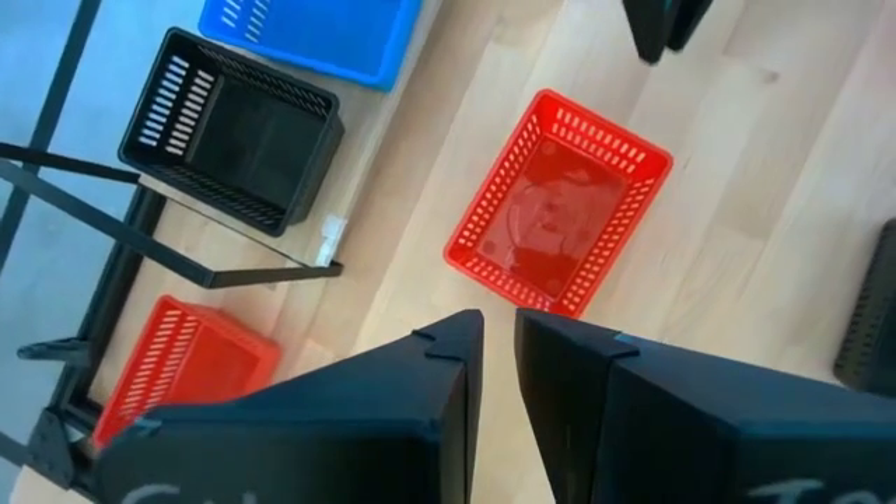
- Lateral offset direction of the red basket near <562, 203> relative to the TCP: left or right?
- right
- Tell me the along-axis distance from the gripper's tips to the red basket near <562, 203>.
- 0.302 metres
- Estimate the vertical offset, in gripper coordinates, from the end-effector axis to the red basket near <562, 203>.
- 0.038 metres down
